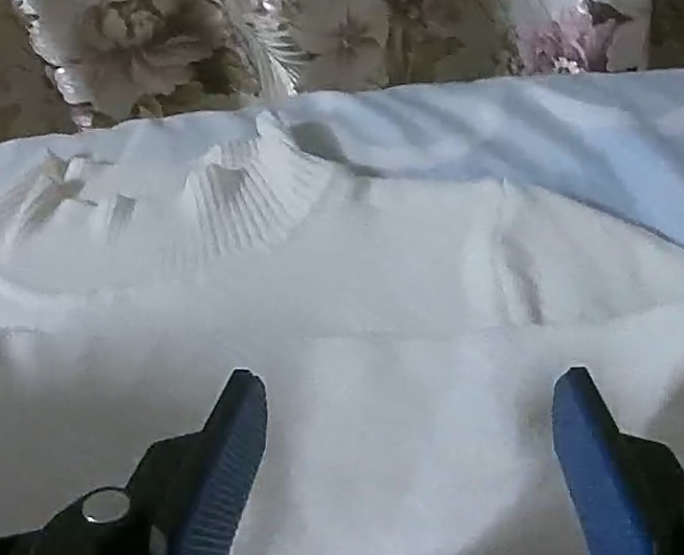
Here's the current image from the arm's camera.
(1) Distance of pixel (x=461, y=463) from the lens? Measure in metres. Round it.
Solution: Its depth is about 0.17 m.
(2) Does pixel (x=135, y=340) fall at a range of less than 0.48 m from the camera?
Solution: Yes.
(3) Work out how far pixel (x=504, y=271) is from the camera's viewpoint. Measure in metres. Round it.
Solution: I'd estimate 0.21 m.
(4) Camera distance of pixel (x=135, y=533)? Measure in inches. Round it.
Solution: Somewhere near 3 in.
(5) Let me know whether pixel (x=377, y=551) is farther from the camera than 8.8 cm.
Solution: Yes.
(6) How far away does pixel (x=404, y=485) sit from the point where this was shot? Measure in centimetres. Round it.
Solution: Its depth is about 17 cm.
